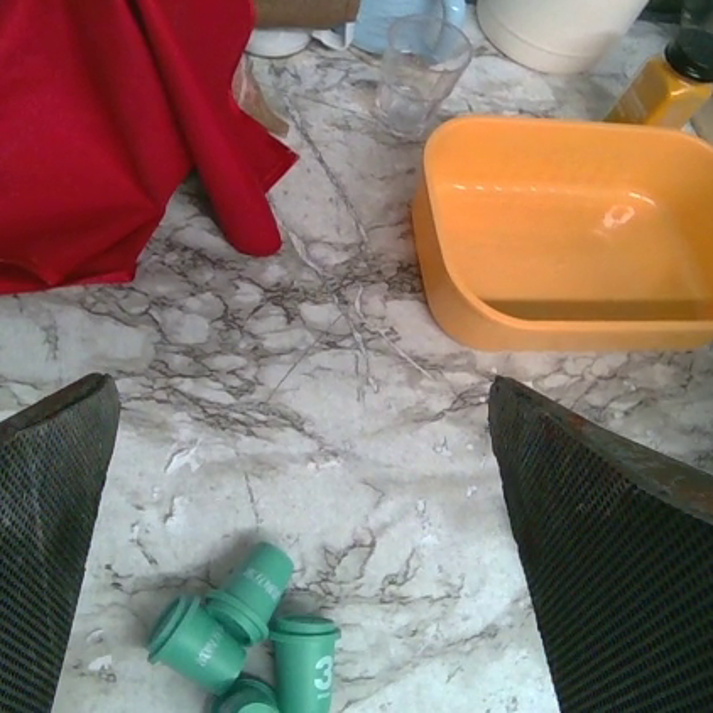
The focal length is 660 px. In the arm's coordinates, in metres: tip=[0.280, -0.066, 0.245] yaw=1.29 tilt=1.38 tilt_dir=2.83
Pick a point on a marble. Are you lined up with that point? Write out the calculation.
Marble: at (304, 416)
Spot straight below the gripper: (216, 551)
Offset right in the image ≈ 0.048 m
Offset up in the image ≈ 0.078 m
Image right, in the arm's axes = (cos(yaw), sin(yaw)) = (cos(1.29), sin(1.29)) = (0.277, 0.961)
Image up, in the arm's axes = (-sin(yaw), cos(yaw)) = (-0.961, 0.277)
Move = offset right * image right + offset up * image up = 0.048 * (0.277, 0.961) + 0.078 * (-0.961, 0.277) = (-0.062, 0.068) m
Goal = tip + move = (0.280, -0.066) + (-0.062, 0.068) = (0.218, 0.002) m
Length of the move = sqrt((-0.062)^2 + 0.068^2) = 0.092 m
Lined up (within 0.02 m)? 0.092 >= 0.02, so no
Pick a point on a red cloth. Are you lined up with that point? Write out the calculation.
Red cloth: at (31, 164)
Spot straight below the gripper: (216, 551)
Offset right in the image ≈ -0.131 m
Offset up in the image ≈ 0.215 m
Image right, in the arm's axes = (cos(yaw), sin(yaw)) = (cos(1.29), sin(1.29)) = (0.277, 0.961)
Image up, in the arm's axes = (-sin(yaw), cos(yaw)) = (-0.961, 0.277)
Move = offset right * image right + offset up * image up = -0.131 * (0.277, 0.961) + 0.215 * (-0.961, 0.277) = (-0.243, -0.066) m
Goal = tip + move = (0.280, -0.066) + (-0.243, -0.066) = (0.037, -0.132) m
Length of the move = sqrt((-0.243)^2 + (-0.066)^2) = 0.252 m
Lined up (within 0.02 m)? 0.252 >= 0.02, so no
